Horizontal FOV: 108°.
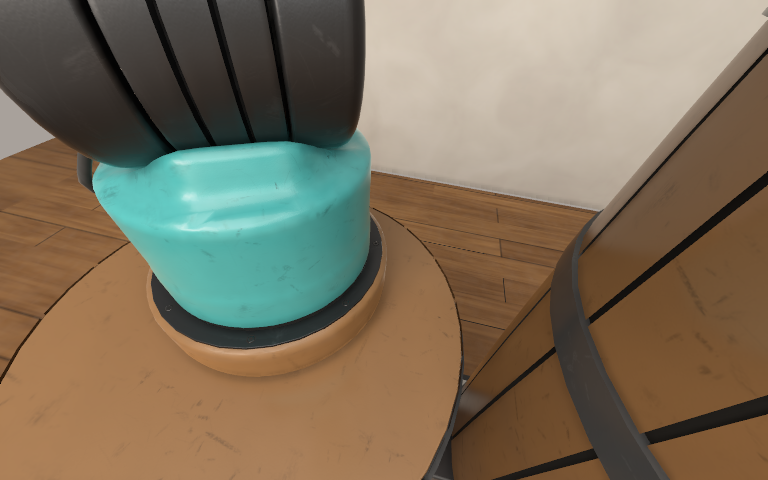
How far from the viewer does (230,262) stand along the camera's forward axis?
0.479 ft

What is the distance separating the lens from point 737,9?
1030 mm

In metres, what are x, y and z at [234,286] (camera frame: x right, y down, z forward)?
(-0.085, 0.026, 0.160)

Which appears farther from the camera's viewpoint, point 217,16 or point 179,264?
point 179,264

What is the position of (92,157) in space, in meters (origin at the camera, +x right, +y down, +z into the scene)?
(-0.126, -0.036, 0.121)

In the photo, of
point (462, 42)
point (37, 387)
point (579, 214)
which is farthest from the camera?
point (579, 214)

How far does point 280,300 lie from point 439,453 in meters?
0.154

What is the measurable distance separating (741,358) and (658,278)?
0.132 feet

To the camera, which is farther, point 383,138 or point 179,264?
point 383,138

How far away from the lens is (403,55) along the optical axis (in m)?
1.364

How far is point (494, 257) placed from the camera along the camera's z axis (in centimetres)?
134.0

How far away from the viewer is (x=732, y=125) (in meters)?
0.117

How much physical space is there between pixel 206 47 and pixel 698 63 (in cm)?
183.2

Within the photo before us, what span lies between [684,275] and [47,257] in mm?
1860

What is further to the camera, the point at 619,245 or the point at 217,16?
the point at 619,245

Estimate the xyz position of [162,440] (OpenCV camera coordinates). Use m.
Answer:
(-0.143, 0.130, 0.182)

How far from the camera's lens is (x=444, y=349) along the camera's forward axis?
0.237m

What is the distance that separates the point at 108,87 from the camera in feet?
0.320

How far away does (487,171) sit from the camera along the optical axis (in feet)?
5.477

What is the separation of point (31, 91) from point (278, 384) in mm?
199

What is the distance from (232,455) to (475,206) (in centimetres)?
160.3

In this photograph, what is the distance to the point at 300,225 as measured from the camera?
0.481 feet

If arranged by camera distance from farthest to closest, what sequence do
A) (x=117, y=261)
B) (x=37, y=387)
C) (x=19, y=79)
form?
(x=117, y=261) → (x=37, y=387) → (x=19, y=79)
